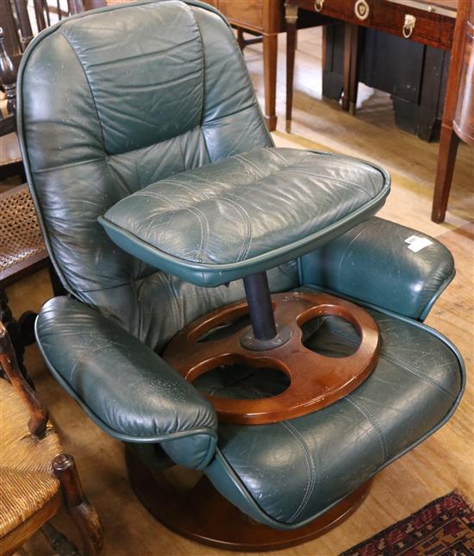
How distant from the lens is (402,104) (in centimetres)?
325

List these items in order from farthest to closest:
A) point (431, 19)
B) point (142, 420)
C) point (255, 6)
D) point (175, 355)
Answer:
point (255, 6), point (431, 19), point (175, 355), point (142, 420)

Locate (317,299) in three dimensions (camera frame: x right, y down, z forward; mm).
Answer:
(179, 48, 1500)

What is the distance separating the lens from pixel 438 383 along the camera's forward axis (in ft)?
4.31

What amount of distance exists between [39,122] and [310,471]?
2.70 feet

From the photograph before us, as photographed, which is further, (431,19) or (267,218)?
(431,19)

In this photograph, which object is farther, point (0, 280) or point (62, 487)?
point (0, 280)

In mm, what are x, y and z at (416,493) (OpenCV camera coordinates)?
(409, 490, 1536)

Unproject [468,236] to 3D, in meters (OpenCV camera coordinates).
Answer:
(0.85, -0.15, 2.47)

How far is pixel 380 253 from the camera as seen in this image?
4.78ft

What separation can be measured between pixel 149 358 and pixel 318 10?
201cm

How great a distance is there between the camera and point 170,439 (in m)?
1.08

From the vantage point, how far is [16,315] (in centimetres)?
218

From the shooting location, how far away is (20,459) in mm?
1159

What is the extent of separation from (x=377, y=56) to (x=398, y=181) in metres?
0.79

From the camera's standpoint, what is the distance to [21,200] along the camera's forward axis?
187cm

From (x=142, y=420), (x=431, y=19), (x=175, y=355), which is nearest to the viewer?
(x=142, y=420)

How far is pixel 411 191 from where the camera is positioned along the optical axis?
9.07ft

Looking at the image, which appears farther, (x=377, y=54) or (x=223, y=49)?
(x=377, y=54)

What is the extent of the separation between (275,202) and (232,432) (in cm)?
42

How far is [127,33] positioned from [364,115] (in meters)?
2.29

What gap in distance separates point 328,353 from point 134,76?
71 cm

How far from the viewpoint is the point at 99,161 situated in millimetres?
1377
